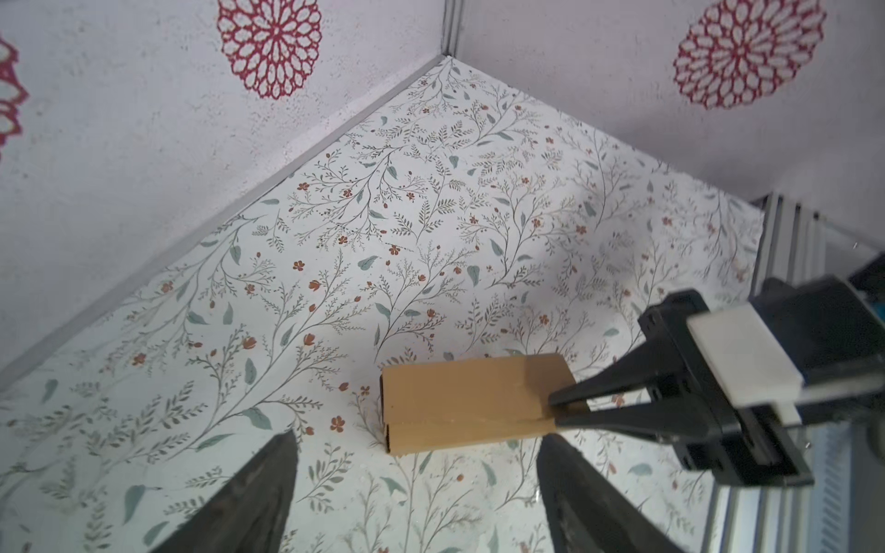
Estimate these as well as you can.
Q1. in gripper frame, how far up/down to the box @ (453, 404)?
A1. down 9.4 cm

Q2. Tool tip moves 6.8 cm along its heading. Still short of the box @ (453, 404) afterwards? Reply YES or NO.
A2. YES

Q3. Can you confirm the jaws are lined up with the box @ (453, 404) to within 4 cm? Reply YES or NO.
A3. NO

